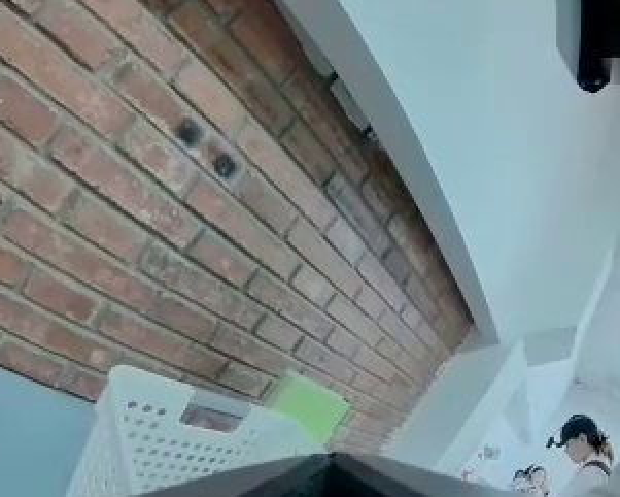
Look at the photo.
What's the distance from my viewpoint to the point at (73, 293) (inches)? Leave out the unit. 15.2
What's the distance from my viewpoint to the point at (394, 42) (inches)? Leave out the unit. 16.2
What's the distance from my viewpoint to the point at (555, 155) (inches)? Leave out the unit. 33.6
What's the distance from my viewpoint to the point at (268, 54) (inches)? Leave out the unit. 18.2
